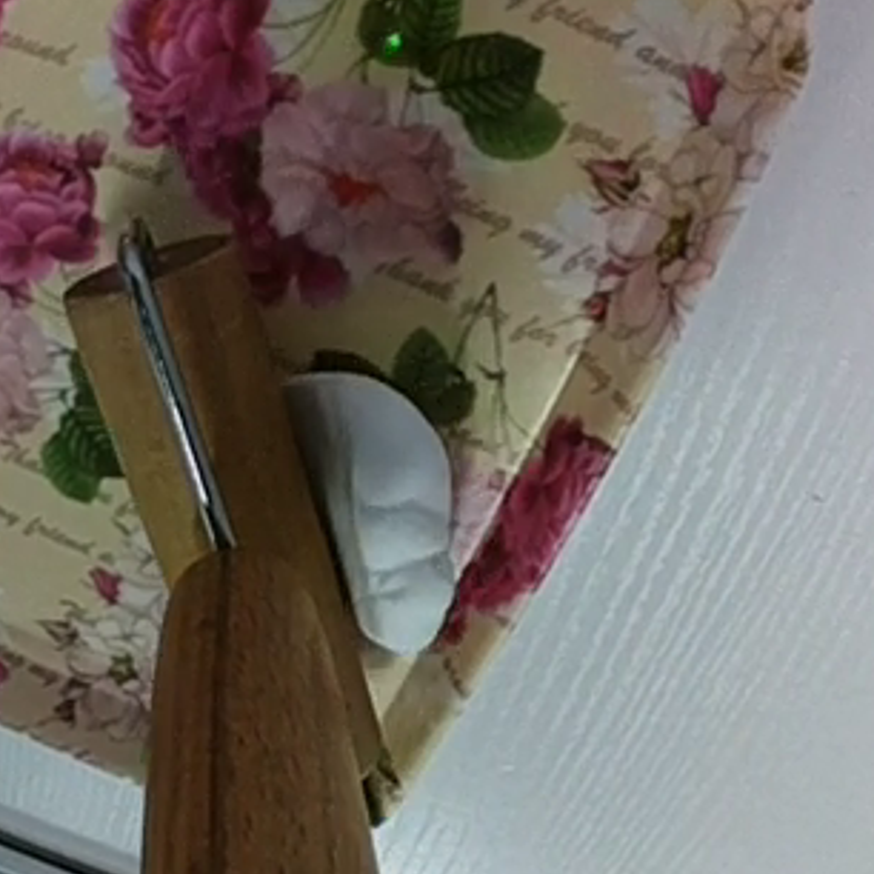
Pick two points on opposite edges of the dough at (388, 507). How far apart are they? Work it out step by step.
Real span ≈ 2.1 cm
Opposite edges: (330, 525), (450, 488)
Span in the image = sqrt((450 - 330)^2 + (525 - 488)^2) = 126 px
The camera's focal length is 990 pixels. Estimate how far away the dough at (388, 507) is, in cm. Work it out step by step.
Distance = focal length * real span / span in the image = 990 * 2.1 / 126 = 16.5 cm
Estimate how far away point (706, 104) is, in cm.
14.1
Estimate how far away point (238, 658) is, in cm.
12.7
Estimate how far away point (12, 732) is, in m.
0.247
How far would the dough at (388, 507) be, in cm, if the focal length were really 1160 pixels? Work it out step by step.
Distance = focal length * real span / span in the image = 1160 * 2.1 / 126 = 19.3 cm
